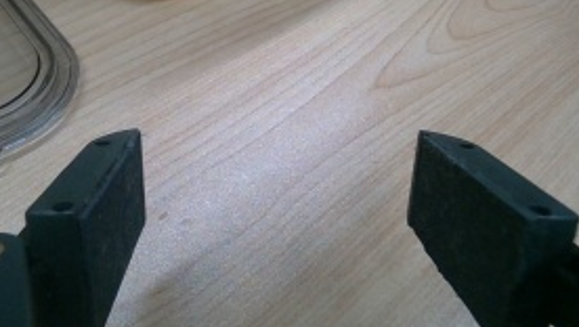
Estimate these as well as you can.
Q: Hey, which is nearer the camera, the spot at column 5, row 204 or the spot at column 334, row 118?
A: The spot at column 5, row 204
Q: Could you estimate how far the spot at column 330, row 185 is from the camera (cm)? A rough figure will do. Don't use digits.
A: Fourteen centimetres
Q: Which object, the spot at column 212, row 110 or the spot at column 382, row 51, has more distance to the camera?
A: The spot at column 382, row 51
